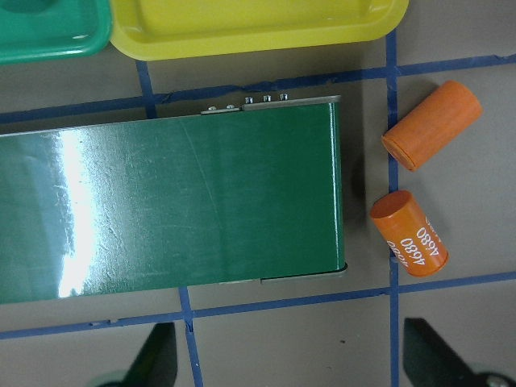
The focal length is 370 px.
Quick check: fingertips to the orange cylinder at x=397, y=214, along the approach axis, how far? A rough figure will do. 20cm
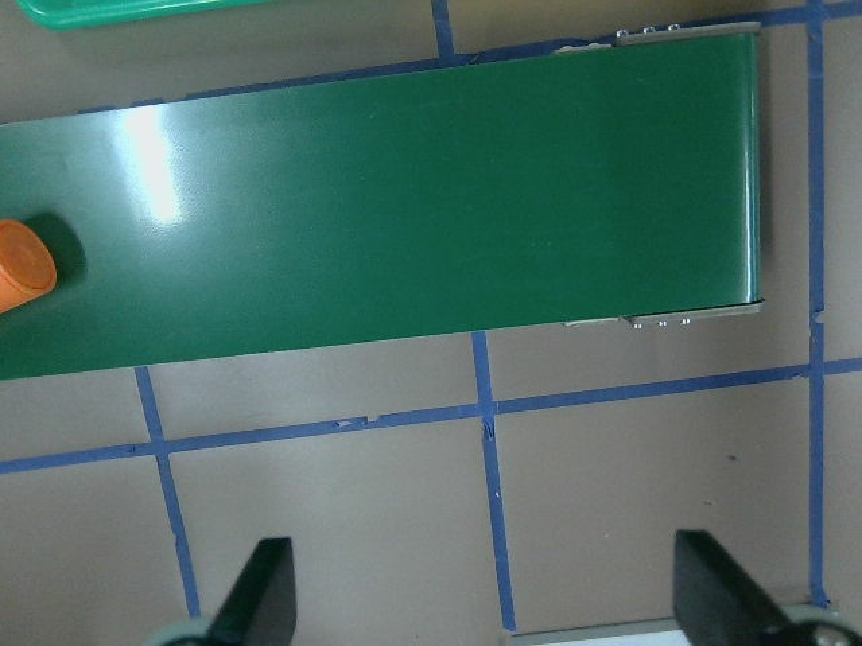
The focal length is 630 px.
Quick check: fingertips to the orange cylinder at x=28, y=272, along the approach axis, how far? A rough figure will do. 20cm
